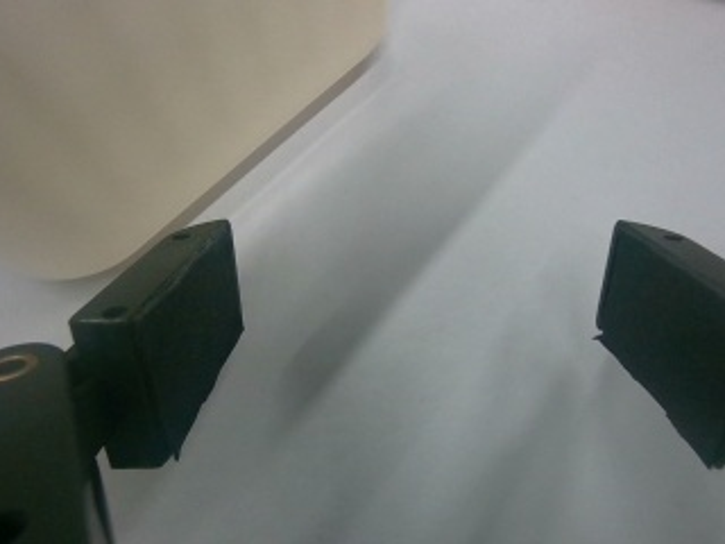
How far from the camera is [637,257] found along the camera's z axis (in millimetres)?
86

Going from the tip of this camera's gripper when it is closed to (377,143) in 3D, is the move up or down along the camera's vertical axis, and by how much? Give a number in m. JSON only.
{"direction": "up", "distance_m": 0.033}

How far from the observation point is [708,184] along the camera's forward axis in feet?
0.42

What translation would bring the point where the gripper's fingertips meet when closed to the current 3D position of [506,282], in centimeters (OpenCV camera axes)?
(2.5, 0.7, 1.3)

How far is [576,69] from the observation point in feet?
0.51

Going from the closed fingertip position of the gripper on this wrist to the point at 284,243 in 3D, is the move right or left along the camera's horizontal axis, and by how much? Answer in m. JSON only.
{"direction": "left", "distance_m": 0.031}

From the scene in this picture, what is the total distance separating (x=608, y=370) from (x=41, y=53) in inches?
4.86

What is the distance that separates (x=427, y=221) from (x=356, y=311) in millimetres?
32

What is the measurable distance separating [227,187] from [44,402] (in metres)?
0.09

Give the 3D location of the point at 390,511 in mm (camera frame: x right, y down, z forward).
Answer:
(6, 48, 98)

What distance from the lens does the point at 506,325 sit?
0.377ft

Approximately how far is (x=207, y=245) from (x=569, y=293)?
8.4 cm

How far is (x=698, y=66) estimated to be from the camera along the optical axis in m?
0.15

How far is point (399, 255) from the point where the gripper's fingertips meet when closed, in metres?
0.02

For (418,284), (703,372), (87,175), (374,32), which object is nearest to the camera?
(703,372)

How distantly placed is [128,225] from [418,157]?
0.08m

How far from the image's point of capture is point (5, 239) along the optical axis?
0.10 m

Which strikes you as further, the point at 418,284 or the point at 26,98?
the point at 418,284

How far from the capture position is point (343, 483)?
0.331ft

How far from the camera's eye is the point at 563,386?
0.11 m

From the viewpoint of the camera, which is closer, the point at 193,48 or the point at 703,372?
the point at 703,372

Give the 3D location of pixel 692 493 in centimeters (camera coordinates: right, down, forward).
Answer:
(6.6, 4.4, 9.4)

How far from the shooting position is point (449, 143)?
0.470ft

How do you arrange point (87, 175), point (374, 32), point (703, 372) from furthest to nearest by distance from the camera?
1. point (374, 32)
2. point (87, 175)
3. point (703, 372)

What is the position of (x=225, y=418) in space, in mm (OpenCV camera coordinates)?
(-30, 32, 110)

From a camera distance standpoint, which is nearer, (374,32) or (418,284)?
(418,284)
